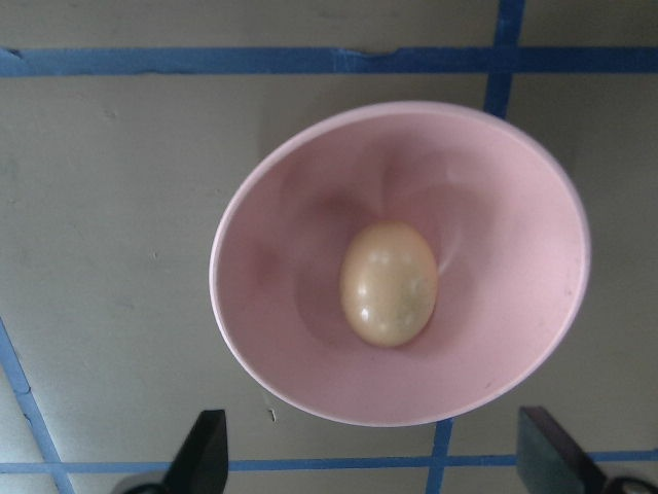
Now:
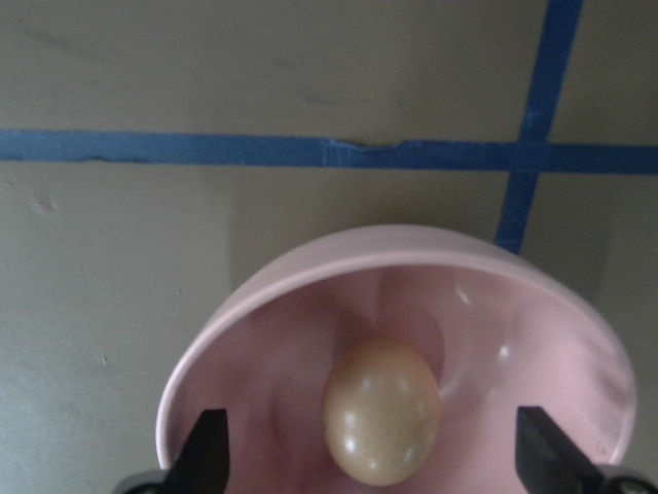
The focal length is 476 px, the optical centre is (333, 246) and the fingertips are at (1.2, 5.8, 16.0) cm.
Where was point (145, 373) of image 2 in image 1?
[189, 267]
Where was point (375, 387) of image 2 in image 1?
[381, 260]
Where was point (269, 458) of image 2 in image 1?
[297, 329]
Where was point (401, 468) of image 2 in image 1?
[404, 331]
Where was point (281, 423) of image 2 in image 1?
[304, 304]
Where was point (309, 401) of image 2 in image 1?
[328, 288]
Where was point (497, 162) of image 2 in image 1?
[477, 65]
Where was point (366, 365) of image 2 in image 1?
[374, 242]
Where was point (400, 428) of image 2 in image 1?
[403, 295]
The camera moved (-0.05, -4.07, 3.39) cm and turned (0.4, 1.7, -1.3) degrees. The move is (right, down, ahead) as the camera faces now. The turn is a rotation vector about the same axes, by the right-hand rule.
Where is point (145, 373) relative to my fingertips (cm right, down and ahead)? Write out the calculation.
Same point in image 1: (189, 267)
Lens distortion: small
Corrected for the turn = (189, 267) rotated by (-0.4, -1.7, 1.3) degrees = (173, 267)
Shift in y = 267 − 373 = -106 px
Pixels from centre = 267 − 246 = 21 px
Depth = (focal length × move down − pixels from centre × move ahead) / shift = (476 × (-4.07) − 21 × 3.39) / (-106) = (-1937.32 − 71.19) / (-106) = -2008.51 / (-106) = 18.9 cm
Right of the camera = (x − centre x) × depth / focal length = (145 − 333) × 18.9 / 476 = -7.5 cm
Down from the camera = (y − centre y) × depth / focal length = (373 − 246) × 18.9 / 476 = 5.0 cm
Offset = (right, down, depth) − fingertips = (-7.5, 5.0, 18.9) − (1.2, 5.8, 16.0) = (-8.7, -0.8, 2.9) cm
Is that point where the fingertips would close? no
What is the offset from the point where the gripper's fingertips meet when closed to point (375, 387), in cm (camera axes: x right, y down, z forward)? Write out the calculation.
Same point in image 1: (381, 260)
Lens distortion: small
Corrected for the turn = (381, 260) rotated by (-0.4, -1.7, 1.3) degrees = (366, 264)
Shift in y = 264 − 387 = -123 px
Pixels from centre = 264 − 246 = 18 px
Depth = (focal length × move down − pixels from centre × move ahead) / shift = (476 × (-4.07) − 18 × 3.39) / (-123) = (-1937.32 − 61.02) / (-123) = -1998.34 / (-123) = 16.2 cm
Right of the camera = (x − centre x) × depth / focal length = (375 − 333) × 16.2 / 476 = 1.4 cm
Down from the camera = (y − centre y) × depth / focal length = (387 − 246) × 16.2 / 476 = 4.8 cm
Offset = (right, down, depth) − fingertips = (1.4, 4.8, 16.2) − (1.2, 5.8, 16.0) = (0.2, -1.0, 0.2) cm
Is that point where the fingertips would close? yes
